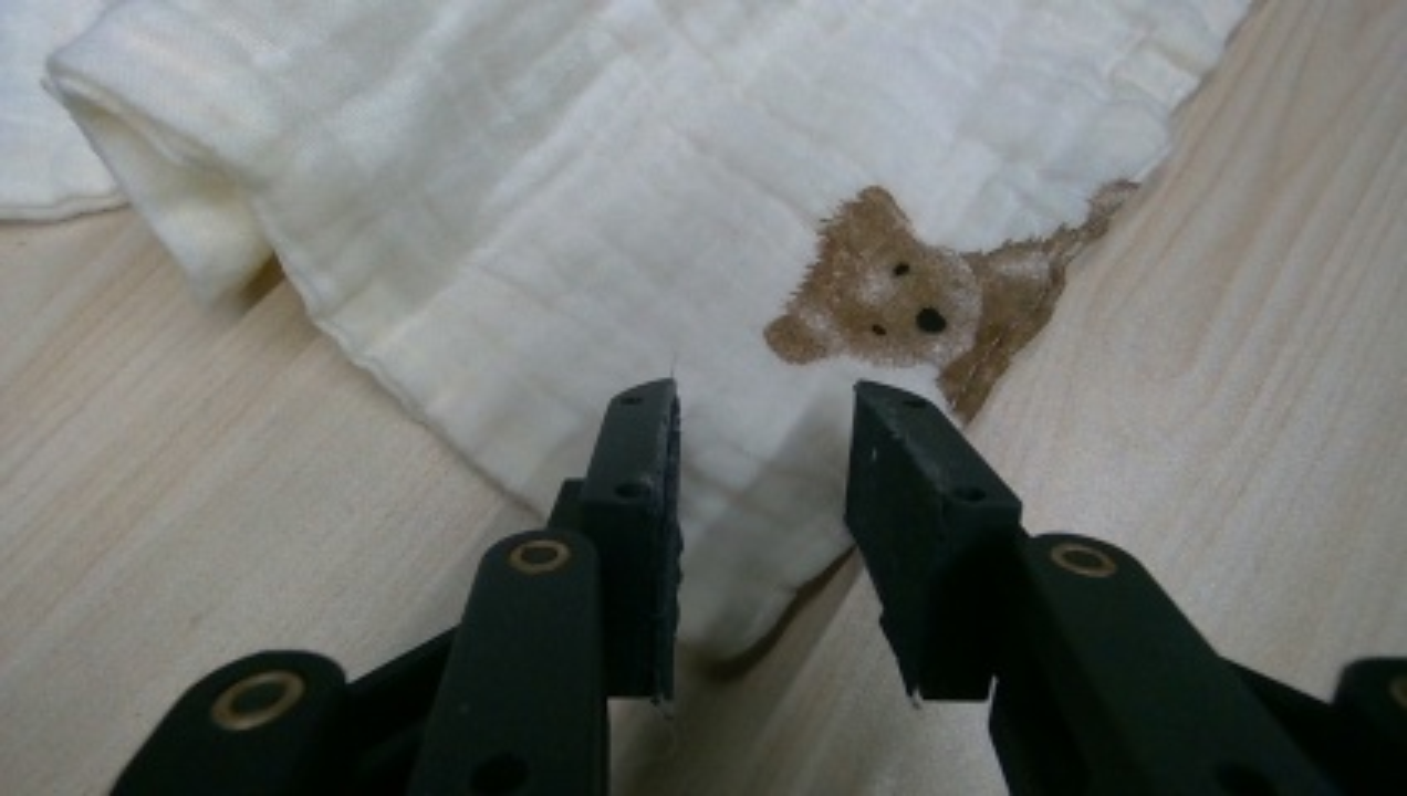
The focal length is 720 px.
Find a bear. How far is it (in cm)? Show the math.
Location: (900, 303)
Endpoints: (850, 200), (1044, 328)
Size in the image = √((1044 − 850)² + (328 − 200)²) = 232 px
Actual size ≈ 4.1 cm
Distance = focal length × actual size / size in the image = 720 × 4.1 / 232 = 12.7 cm
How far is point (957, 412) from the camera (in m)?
0.12
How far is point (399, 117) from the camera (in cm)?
12.1
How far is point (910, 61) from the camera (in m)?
0.14
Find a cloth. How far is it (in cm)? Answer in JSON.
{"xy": [549, 184], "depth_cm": 13.1}
